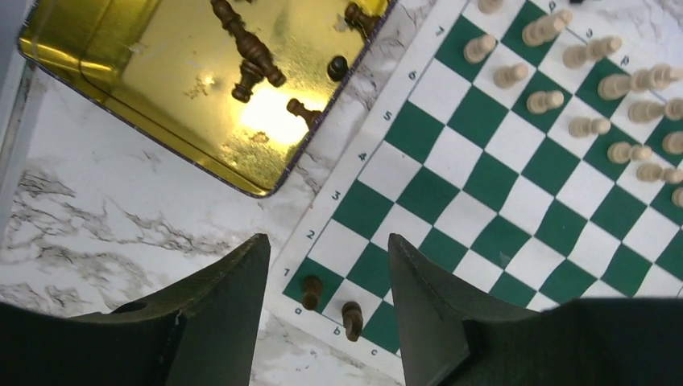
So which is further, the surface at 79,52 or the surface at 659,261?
The surface at 659,261
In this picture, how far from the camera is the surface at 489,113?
27.1 cm
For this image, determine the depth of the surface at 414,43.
26.0 cm
